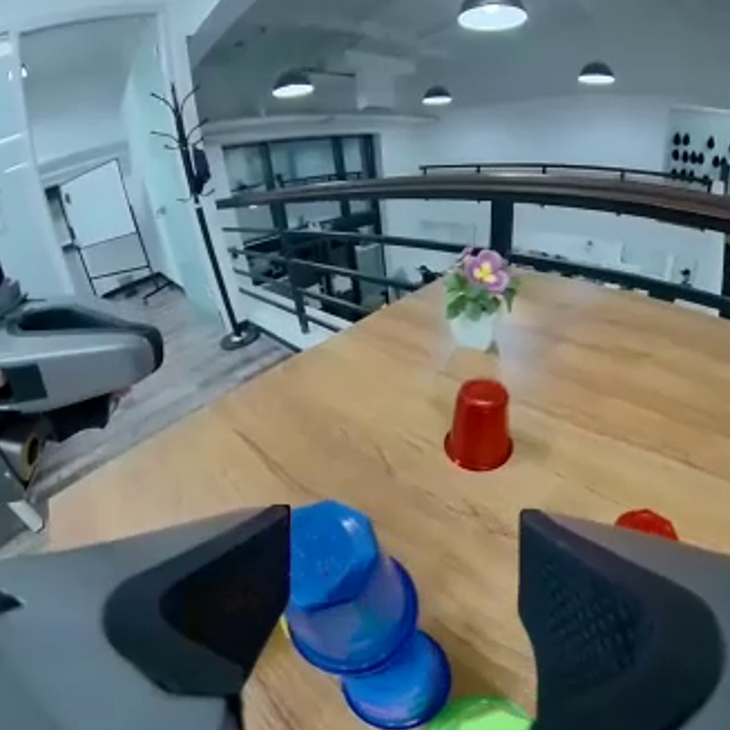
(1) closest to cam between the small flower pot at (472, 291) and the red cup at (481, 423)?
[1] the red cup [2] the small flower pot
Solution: [1]
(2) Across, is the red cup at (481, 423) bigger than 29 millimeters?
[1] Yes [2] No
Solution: [1]
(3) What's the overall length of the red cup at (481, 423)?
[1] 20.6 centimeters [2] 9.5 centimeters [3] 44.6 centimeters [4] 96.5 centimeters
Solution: [2]
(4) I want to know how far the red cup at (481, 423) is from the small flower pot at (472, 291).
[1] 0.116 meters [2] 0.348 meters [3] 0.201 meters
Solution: [3]
